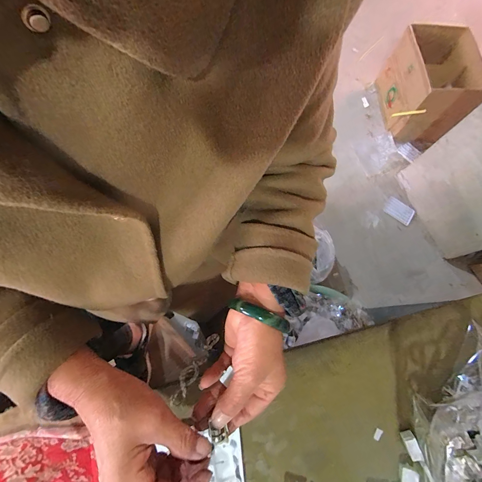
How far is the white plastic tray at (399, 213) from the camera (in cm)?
118.7
